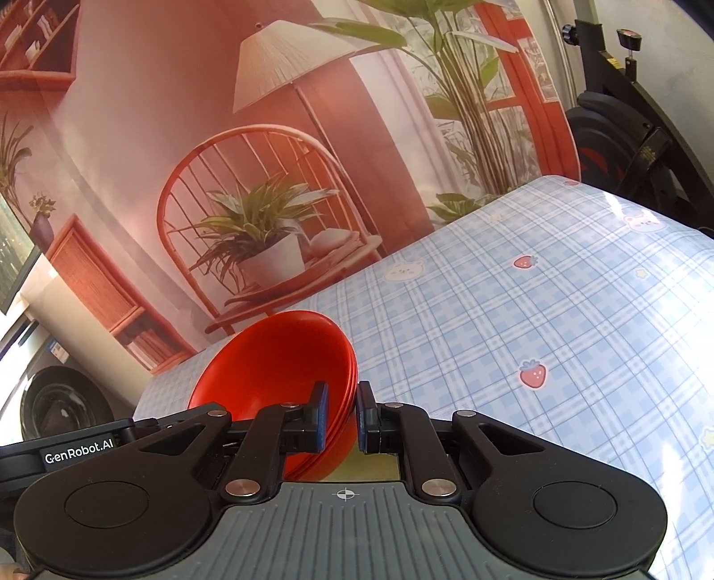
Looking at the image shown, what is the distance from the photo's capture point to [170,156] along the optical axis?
1.722 ft

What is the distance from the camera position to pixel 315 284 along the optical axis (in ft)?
2.346

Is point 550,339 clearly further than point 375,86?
No

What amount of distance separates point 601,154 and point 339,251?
68.1 cm

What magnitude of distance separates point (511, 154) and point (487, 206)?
20.4 centimetres

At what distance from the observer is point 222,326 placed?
775 millimetres

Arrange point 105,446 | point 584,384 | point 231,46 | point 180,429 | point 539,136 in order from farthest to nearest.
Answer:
point 539,136
point 231,46
point 584,384
point 105,446
point 180,429

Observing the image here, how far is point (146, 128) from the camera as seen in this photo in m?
0.483

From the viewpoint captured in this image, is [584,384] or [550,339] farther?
[550,339]

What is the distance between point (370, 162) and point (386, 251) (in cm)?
19.7

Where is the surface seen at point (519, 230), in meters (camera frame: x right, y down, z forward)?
(0.241, -0.109, 0.396)

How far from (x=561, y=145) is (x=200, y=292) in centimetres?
86.4

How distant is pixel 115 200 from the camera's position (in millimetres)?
556

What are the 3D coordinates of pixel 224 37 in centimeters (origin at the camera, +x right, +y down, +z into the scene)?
(-20.3, -47.6, 40.5)

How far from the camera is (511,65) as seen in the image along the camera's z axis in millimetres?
453

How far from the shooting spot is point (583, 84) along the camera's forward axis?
2.080 feet

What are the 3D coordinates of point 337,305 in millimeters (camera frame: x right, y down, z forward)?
(-5, -9, 493)

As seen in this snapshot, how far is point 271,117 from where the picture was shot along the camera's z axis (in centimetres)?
51.0

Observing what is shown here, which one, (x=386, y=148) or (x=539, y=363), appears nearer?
(x=539, y=363)

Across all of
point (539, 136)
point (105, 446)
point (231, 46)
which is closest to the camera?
point (105, 446)

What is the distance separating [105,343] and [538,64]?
168.7cm

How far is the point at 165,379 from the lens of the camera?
0.617 metres

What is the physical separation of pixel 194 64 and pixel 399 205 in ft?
1.594
